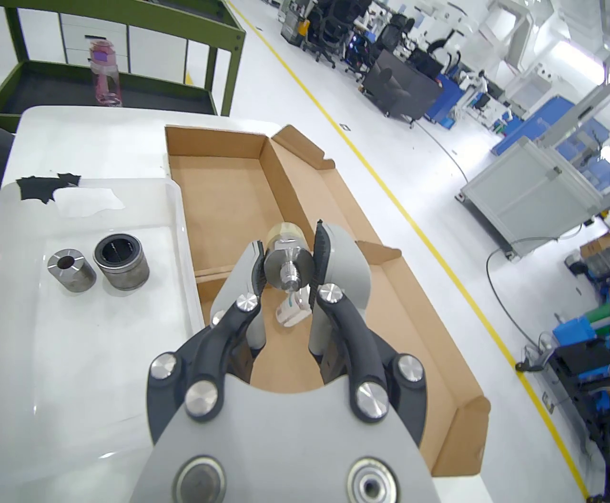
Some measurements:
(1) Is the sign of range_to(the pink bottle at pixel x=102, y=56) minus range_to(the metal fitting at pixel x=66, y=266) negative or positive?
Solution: Positive.
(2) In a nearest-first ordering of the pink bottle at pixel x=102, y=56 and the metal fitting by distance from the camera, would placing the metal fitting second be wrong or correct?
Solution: Wrong.
